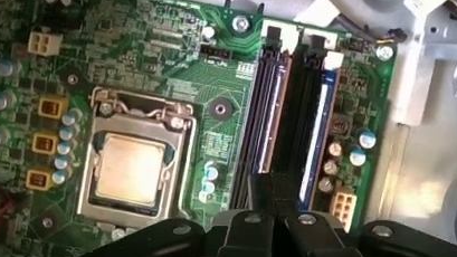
Question: the CPU socket at x=142, y=134 broader than 2 centimetres
[A] No
[B] Yes
Answer: [B]

Question: How far is the motherboard at x=77, y=112 from me, looking through this camera?
[A] 21.8 centimetres
[B] 37.8 centimetres
[C] 12.6 centimetres
Answer: [A]

